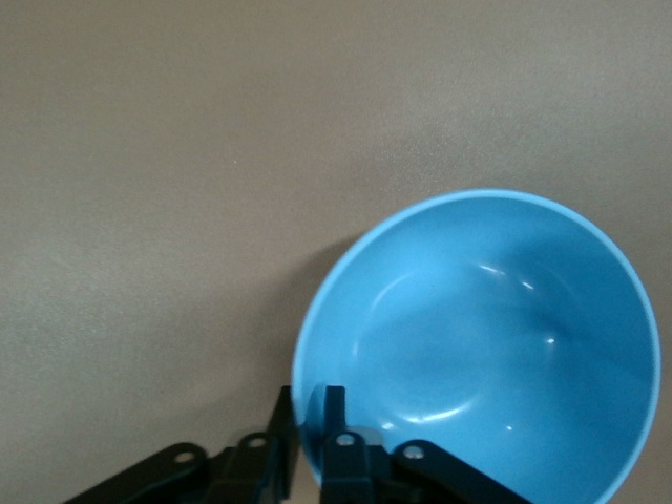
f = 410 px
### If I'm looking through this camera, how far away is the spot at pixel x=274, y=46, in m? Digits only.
0.180

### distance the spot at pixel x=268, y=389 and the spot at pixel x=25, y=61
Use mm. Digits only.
177

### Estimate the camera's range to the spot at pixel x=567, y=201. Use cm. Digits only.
19.4

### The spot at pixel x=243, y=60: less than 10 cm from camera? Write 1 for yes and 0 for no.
0

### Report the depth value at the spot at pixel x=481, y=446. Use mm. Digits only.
178

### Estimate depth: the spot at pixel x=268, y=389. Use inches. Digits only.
7.4

